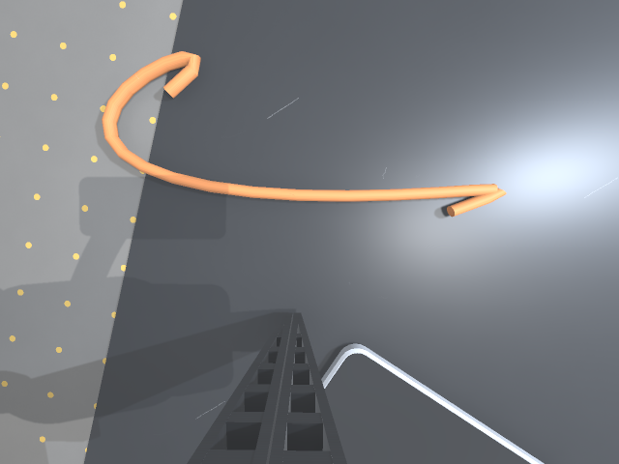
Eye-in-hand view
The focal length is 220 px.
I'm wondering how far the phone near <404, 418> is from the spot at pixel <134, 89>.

Roughly 0.248 m.

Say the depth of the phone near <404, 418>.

Roughly 0.131 m.

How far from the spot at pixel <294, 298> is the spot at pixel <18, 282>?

Roughly 0.175 m.

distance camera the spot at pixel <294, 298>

Roughly 0.137 m.

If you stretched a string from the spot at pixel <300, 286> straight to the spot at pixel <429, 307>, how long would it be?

Roughly 0.080 m.

